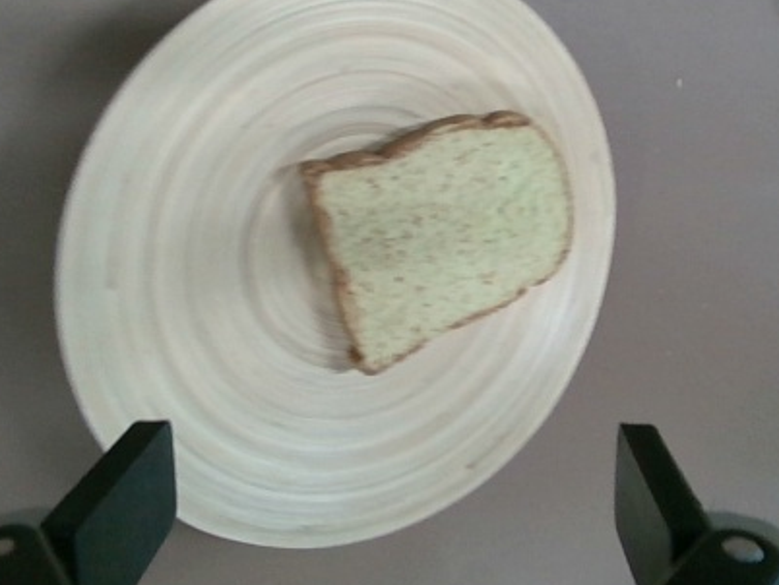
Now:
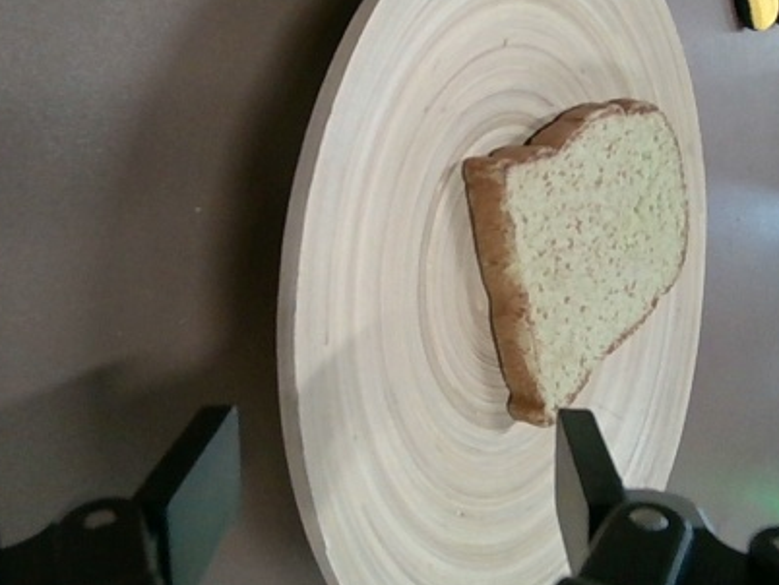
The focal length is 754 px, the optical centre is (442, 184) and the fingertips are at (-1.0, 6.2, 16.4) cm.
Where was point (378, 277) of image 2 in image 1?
[187, 247]
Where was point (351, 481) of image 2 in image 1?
[135, 379]
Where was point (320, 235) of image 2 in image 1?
[93, 220]
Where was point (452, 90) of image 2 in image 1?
[279, 109]
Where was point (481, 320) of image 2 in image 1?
[321, 285]
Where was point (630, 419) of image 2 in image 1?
[498, 385]
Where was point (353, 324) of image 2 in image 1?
[151, 277]
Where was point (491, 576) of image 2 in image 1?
[302, 473]
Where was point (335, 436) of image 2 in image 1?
[117, 348]
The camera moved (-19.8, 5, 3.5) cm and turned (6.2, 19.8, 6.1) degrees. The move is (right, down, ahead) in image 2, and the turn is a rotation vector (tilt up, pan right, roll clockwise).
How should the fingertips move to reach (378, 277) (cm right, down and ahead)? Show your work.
In image 1: (187, 247)
Lens distortion: small
With the camera's turn undone = (187, 247) rotated by (-6.2, -19.8, -6.1) degrees = (-150, 403)
Disparity in x = -150 - 378 = -528 px
Pixels from centre = -150 - 442 = -592 px
Depth = (focal length * move right - pixels from centre * move ahead) / disparity = (754 * (-19.8) - (-592) * 3.5) / (-528) = (-14929.2 - (-2072)) / (-528) = -12857.2 / (-528) = 24.4 cm
Right of the camera = (x - centre x) * depth / focal length = (378 - 442) * 24.4 / 754 = -2.1 cm
Down from the camera = (y - centre y) * depth / focal length = (277 - 184) * 24.4 / 754 = 3.0 cm
Offset = (right, down, depth) - fingertips = (-2.1, 3.0, 24.4) - (-1.0, 6.2, 16.4) = (-1.1, -3.2, 8.0) cm
Is that point where the fingertips would close? no
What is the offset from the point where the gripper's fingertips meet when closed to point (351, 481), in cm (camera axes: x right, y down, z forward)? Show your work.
In image 1: (135, 379)
Lens distortion: small
With the camera's turn undone = (135, 379) rotated by (-6.2, -19.8, -6.1) degrees = (-222, 588)
Disparity in x = -222 - 351 = -573 px
Pixels from centre = -222 - 442 = -664 px
Depth = (focal length * move right - pixels from centre * move ahead) / disparity = (754 * (-19.8) - (-664) * 3.5) / (-573) = (-14929.2 - (-2324)) / (-573) = -12605.2 / (-573) = 22.0 cm
Right of the camera = (x - centre x) * depth / focal length = (351 - 442) * 22.0 / 754 = -2.7 cm
Down from the camera = (y - centre y) * depth / focal length = (481 - 184) * 22.0 / 754 = 8.7 cm
Offset = (right, down, depth) - fingertips = (-2.7, 8.7, 22.0) - (-1.0, 6.2, 16.4) = (-1.7, 2.5, 5.6) cm
Is that point where the fingertips would close? no
